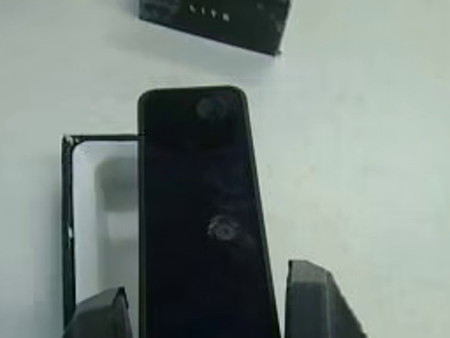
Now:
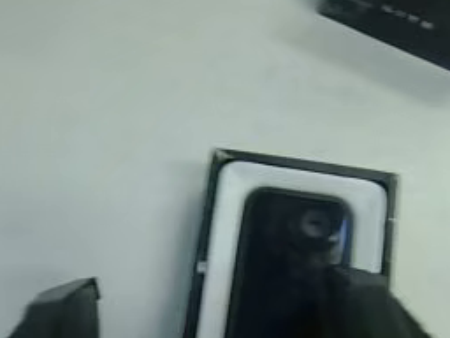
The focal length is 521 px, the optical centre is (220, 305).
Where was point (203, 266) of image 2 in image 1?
[71, 232]
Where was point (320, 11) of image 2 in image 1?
[141, 17]
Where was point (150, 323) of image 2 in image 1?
[37, 295]
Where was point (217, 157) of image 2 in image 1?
[68, 143]
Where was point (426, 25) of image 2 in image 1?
[225, 17]
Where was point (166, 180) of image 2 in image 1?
[30, 173]
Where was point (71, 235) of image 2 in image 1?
out of view
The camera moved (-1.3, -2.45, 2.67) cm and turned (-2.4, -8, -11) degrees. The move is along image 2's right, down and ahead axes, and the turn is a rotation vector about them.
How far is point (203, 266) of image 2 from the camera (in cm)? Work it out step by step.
Match in image 1: (71, 232)
Lens distortion: small
Corrected for the turn = (71, 232) rotated by (2.4, 8, 11) degrees = (164, 192)
Disparity in y = 192 − 266 = -74 px
Pixels from centre = 192 − 305 = -113 px
Depth = (focal length × move down − pixels from centre × move ahead) / disparity = (521 × (-2.45) − (-113) × 2.67) / (-74) = (-1276.45 − (-301.71)) / (-74) = -974.74 / (-74) = 13.2 cm
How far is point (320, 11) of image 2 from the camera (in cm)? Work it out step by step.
Match in image 1: (141, 17)
Lens distortion: small
Corrected for the turn = (141, 17) rotated by (2.4, 8, 11) degrees = (272, -14)
Disparity in x = 272 − 320 = -48 px
Pixels from centre = 272 − 220 = 52 px
Depth = (focal length × move right − pixels from centre × move ahead) / disparity = (521 × (-1.3) − 52 × 2.67) / (-48) = (-677.3 − 138.84) / (-48) = -816.14 / (-48) = 17.0 cm
